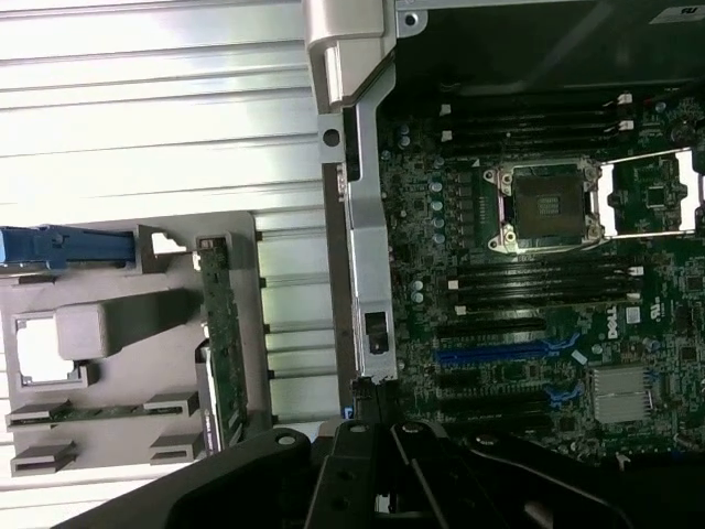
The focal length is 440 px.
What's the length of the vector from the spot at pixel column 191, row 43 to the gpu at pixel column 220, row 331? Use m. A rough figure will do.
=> Close to 0.24 meters.
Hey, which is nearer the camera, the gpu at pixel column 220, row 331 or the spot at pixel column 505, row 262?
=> The gpu at pixel column 220, row 331 is closest.
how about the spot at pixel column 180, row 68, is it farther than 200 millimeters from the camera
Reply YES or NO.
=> YES
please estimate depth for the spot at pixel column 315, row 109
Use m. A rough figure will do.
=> Close to 0.36 meters.
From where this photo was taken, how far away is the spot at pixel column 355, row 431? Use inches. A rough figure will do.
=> Depth: 4 inches.
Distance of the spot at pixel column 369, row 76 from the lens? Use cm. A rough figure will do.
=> 20 centimeters from the camera.
